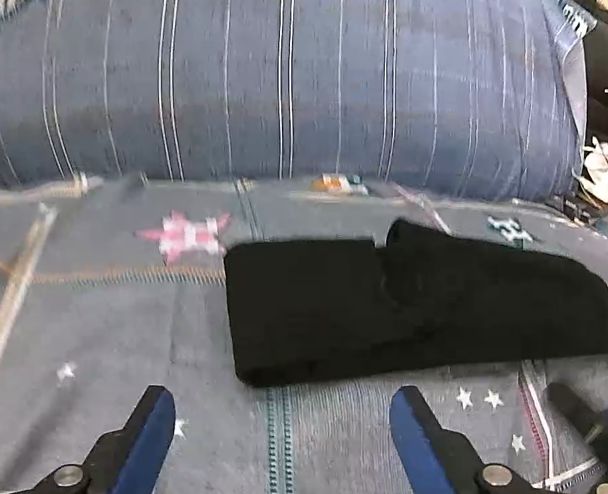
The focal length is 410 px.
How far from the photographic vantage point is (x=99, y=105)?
18.21 inches

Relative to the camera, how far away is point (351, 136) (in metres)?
0.587

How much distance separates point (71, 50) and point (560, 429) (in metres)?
0.690

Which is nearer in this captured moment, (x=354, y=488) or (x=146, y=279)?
(x=354, y=488)

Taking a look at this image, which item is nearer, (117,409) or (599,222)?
(117,409)

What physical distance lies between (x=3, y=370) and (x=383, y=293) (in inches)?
12.00

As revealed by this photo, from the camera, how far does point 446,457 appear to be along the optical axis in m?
0.082

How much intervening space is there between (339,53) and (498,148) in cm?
33.2

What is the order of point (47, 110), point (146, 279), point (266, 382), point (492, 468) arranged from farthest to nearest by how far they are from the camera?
point (47, 110) > point (146, 279) > point (266, 382) > point (492, 468)

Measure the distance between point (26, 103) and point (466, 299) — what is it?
563 mm

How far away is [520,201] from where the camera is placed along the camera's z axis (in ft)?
2.356

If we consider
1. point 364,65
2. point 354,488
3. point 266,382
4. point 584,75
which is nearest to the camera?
point 354,488

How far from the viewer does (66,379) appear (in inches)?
9.80

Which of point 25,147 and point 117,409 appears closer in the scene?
point 117,409

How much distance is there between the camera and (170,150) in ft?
1.709

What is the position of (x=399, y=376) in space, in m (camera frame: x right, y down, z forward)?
(0.076, 0.099, 0.304)

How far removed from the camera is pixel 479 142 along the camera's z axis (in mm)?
644

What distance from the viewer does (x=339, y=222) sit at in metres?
0.483

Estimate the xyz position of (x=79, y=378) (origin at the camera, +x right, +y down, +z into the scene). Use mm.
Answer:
(-161, 91, 253)

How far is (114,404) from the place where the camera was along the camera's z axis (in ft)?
0.799

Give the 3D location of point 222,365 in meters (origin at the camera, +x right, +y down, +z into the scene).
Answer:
(-0.059, 0.086, 0.286)

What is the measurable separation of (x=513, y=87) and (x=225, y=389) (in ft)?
2.250

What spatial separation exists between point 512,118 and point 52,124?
731 mm
